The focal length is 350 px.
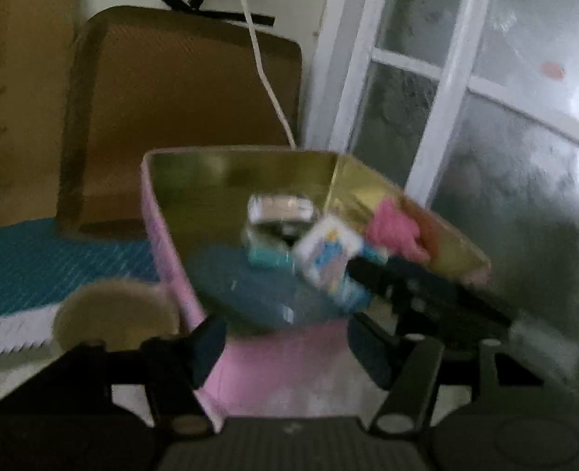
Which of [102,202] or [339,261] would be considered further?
[102,202]

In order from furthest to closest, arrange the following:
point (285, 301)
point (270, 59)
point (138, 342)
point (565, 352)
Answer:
point (270, 59)
point (565, 352)
point (285, 301)
point (138, 342)

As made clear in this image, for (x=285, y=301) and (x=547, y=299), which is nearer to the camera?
(x=285, y=301)

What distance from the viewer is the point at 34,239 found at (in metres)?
0.33

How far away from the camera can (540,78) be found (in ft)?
1.02

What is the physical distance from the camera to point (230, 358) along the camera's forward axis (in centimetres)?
18.3

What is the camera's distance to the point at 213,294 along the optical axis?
0.898ft

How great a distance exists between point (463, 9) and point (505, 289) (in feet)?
1.27

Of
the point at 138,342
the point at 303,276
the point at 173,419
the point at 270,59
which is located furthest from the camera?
the point at 270,59

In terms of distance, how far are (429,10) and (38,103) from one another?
56.7 cm

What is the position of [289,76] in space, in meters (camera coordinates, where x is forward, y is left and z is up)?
(0.516, 0.001, 0.254)

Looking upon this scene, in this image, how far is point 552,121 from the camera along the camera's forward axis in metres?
0.31

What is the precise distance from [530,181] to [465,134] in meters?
0.11

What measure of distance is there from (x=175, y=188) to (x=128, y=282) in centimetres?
22.5

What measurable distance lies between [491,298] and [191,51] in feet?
1.44

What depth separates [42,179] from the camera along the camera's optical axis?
0.37 m

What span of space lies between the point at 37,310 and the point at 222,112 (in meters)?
0.36

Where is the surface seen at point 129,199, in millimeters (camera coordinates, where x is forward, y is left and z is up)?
(438, 217, 50)

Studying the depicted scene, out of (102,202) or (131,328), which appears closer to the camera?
(131,328)

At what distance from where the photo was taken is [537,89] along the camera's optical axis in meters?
0.32

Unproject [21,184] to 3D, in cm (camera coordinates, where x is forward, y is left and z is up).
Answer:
(35.2, 35.0, 6.7)

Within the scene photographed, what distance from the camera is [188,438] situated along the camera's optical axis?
0.06 meters

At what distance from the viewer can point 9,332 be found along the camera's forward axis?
0.21m
